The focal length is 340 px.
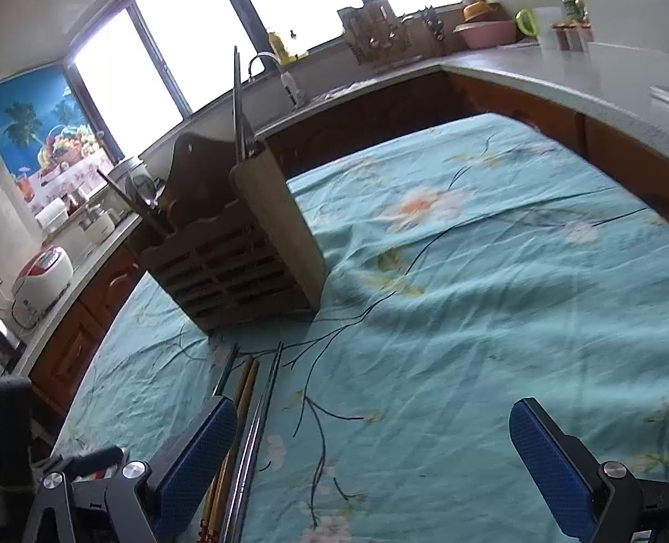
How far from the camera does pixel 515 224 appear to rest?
0.774 feet

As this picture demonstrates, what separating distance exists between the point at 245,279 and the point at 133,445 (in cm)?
19.2

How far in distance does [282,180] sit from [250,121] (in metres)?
1.64

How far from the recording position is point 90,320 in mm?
916

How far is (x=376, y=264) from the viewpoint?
27.6 cm

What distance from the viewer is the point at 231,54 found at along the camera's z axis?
5.104 ft

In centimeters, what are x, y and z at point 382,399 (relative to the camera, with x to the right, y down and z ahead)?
(2.6, 7.1, 17.7)

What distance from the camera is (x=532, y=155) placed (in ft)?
1.02

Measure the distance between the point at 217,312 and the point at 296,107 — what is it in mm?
1446

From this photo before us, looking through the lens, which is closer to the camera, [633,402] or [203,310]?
[633,402]

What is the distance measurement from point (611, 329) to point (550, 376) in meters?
0.05

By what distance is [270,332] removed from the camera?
27.4cm

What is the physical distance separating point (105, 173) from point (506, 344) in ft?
7.98

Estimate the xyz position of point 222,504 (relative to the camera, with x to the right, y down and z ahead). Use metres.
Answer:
(-0.073, 0.138, 0.160)

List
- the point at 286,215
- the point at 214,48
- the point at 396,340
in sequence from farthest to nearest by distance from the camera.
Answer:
the point at 214,48 > the point at 286,215 > the point at 396,340

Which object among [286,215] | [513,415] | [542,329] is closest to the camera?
[513,415]

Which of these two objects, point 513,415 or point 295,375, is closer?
point 513,415

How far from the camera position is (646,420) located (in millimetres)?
87

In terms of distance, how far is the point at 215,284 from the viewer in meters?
0.27

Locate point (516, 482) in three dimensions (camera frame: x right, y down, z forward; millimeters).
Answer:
(76, 90, 106)

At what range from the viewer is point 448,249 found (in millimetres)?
249

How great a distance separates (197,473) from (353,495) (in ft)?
0.31

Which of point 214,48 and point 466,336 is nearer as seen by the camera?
point 466,336
